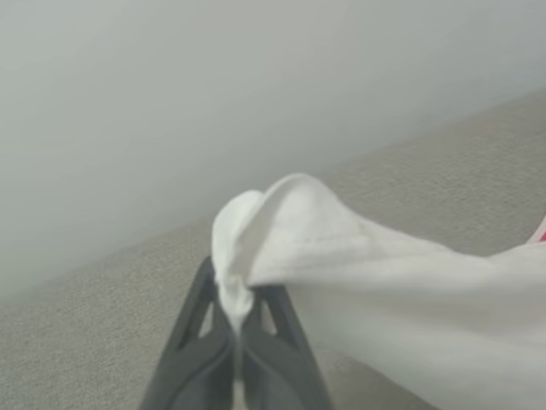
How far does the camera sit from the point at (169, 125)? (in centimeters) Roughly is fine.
56 cm
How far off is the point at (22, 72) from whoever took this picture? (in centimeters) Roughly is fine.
49 cm
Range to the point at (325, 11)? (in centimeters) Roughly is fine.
57 cm
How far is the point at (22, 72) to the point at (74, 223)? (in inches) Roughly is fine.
7 in
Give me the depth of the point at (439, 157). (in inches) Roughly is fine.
17 in
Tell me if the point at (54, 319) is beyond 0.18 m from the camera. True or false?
true
